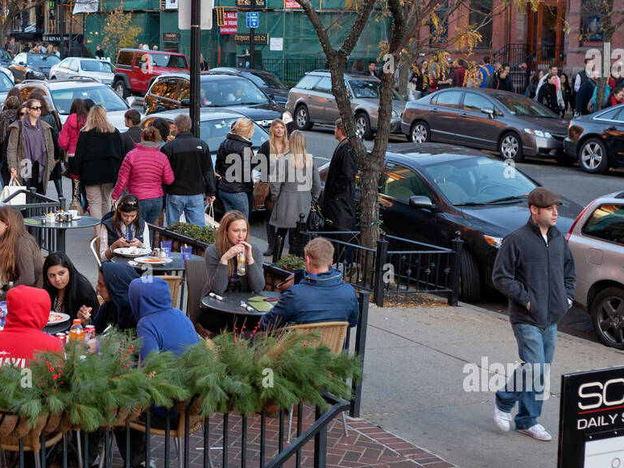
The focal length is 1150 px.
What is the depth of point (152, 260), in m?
9.672
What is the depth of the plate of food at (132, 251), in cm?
1005.5
